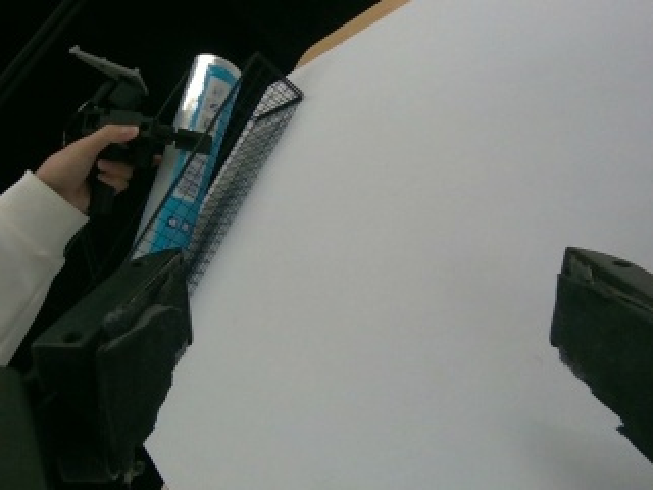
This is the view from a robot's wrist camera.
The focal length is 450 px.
(1) From this vantage point, how far off is the basket? Tell me briefly.
Solution: About 23.6 in.
(2) Of pixel (354, 215) and pixel (74, 321), which lies nearer to the camera? Tell me briefly.
Solution: Pixel (74, 321) is in front.
(3) Which one is more in the foreground, pixel (347, 435) or the roll? Tell me briefly.
Solution: Pixel (347, 435) is in front.
(4) Is it pixel (307, 446) or pixel (131, 90) that's closer to the camera? Tell me briefly.
Solution: That's pixel (307, 446).
